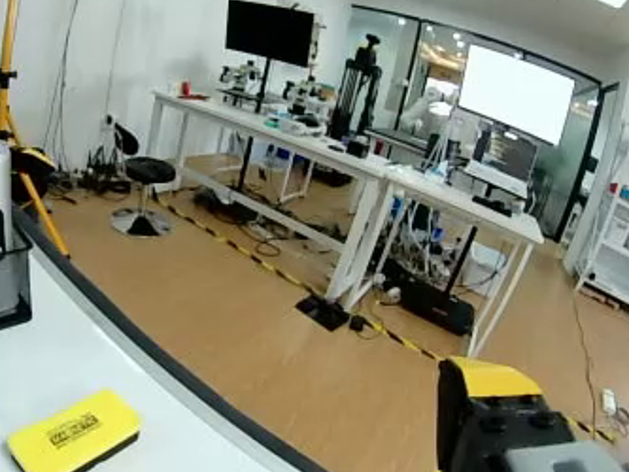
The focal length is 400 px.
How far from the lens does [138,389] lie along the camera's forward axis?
337mm

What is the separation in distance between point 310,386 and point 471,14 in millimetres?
5420

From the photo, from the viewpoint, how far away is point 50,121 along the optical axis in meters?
2.13

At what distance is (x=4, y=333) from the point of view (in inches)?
12.42

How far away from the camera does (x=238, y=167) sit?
380.5 centimetres

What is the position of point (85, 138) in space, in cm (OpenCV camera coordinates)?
(-162.6, -69.1, 245.7)

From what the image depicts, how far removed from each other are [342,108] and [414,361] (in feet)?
9.75

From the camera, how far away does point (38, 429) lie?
226 mm

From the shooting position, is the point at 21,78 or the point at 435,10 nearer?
the point at 21,78

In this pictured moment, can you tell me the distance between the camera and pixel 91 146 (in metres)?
2.52

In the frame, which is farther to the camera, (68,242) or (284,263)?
(284,263)

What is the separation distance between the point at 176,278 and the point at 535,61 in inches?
209.65

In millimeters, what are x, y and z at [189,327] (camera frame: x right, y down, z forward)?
(-504, 391, 1575)

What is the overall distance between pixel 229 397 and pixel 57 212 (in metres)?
1.56

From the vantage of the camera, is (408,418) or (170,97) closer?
(408,418)

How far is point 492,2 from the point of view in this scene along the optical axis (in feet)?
13.29

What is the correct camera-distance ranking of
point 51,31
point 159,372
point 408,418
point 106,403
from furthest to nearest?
point 51,31, point 408,418, point 159,372, point 106,403

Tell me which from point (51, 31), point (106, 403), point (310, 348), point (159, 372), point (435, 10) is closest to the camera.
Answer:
point (106, 403)

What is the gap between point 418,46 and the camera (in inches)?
206.31

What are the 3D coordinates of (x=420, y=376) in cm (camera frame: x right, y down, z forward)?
(51.3, 64.5, 172.5)

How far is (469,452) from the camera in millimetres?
80

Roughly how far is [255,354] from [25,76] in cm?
212.7

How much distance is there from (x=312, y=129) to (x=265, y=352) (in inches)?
43.90
